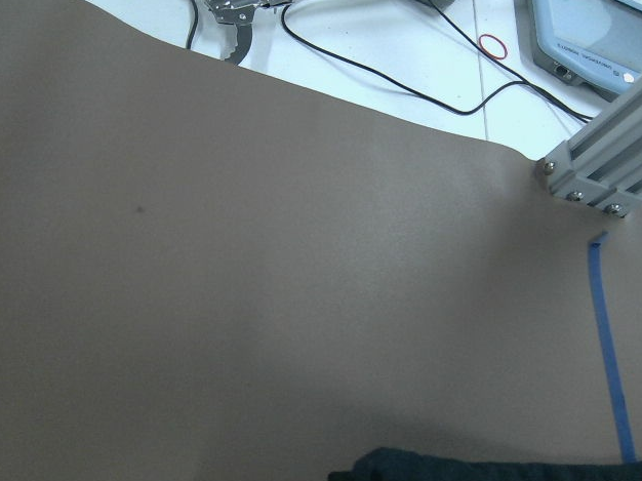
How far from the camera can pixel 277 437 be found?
20.4cm

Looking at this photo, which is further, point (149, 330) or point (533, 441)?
point (533, 441)

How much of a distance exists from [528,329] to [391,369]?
0.305 ft

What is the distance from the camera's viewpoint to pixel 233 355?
21.5 centimetres

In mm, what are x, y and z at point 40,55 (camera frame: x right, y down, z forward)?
(-150, -99, 256)

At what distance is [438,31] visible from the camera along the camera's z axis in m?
0.57

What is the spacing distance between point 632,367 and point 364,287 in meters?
0.17

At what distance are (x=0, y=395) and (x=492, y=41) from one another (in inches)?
24.44

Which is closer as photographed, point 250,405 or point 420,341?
point 250,405

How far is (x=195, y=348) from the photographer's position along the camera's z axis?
0.21m

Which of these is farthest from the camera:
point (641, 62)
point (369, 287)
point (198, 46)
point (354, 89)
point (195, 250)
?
point (641, 62)

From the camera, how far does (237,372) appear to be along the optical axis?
8.35 inches

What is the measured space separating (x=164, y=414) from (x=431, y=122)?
399 mm

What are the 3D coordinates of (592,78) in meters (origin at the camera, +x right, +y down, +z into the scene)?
(0.333, -0.199, 0.584)

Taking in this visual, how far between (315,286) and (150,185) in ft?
0.32

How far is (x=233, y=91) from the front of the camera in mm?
286

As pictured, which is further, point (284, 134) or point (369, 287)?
point (284, 134)

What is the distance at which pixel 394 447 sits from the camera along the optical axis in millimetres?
217

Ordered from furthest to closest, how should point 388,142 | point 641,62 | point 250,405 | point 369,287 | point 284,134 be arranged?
point 641,62 > point 388,142 > point 284,134 > point 369,287 > point 250,405

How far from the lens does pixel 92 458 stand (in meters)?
0.18

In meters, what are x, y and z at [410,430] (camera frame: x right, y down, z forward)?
(0.042, 0.089, 0.224)

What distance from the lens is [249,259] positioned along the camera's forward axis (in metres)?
0.24

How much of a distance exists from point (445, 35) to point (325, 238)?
426mm
